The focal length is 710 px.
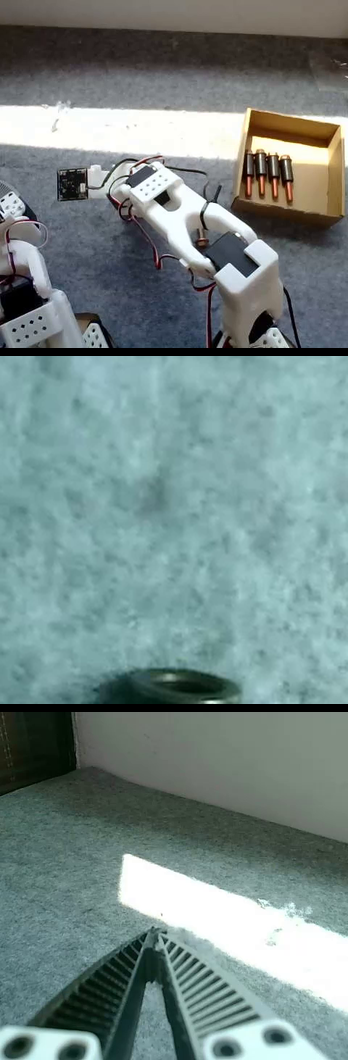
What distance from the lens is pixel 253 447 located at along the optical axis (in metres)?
0.120

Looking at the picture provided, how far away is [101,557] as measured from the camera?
0.371ft

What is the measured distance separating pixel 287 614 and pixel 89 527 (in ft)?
0.129

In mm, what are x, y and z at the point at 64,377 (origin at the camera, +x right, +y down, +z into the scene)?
(-16, -23, 108)

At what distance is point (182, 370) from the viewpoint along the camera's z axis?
0.375ft

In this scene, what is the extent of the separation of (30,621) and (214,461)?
0.129ft

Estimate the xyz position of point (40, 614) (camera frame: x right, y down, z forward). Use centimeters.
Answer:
(-2.1, 1.3, 11.1)

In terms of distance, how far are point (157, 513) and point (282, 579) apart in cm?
2.6

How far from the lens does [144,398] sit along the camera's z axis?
4.43 inches

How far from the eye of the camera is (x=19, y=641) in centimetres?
11.0

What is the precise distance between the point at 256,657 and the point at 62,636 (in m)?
0.035

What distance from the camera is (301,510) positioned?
12.5cm

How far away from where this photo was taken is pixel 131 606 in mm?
116

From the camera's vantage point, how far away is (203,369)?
115 mm

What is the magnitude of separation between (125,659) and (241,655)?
2.1cm

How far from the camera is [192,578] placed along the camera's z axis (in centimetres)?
11.9

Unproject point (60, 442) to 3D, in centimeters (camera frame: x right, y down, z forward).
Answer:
(-1.7, -1.3, 10.9)

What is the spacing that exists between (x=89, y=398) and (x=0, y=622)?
3.7cm
